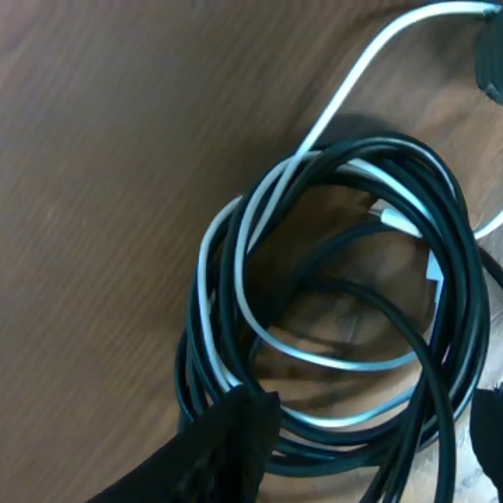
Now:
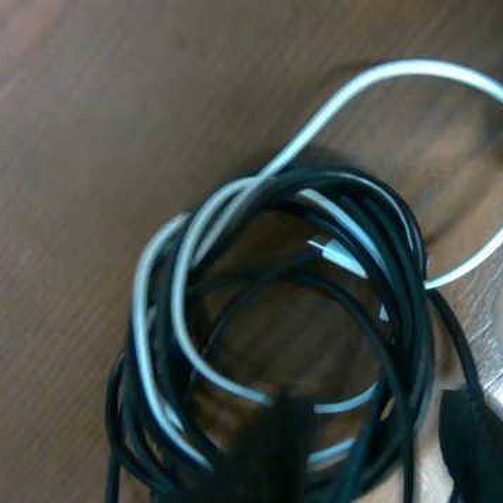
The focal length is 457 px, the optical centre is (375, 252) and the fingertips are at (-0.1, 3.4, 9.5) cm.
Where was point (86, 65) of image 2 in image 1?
[97, 26]
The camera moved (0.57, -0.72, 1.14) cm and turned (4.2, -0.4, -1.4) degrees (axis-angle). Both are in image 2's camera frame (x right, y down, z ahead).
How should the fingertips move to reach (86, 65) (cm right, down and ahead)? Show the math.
In image 1: (97, 26)
Lens distortion: small
Without the rotation = (97, 26) rotated by (-4.2, 0.4, 1.4) degrees = (115, 61)
Shift in x = 115 - 86 = 29 px
Pixels from centre = 115 - 375 = -260 px
Depth = (focal length × move right - pixels from centre × move ahead) / shift = (457 × 0.57 - (-260) × 1.14) / 29 = (260.49 - (-296.4)) / 29 = 556.89 / 29 = 19.2 cm
Right of the camera ≈ -12.3 cm
Down from the camera ≈ -8.0 cm
From the fingertips = (right, down, depth) - fingertips = (-12.3, -8.0, 19.2) - (-0.1, 3.4, 9.5) = (-12.2, -11.4, 9.7) cm
Between the fingers? no
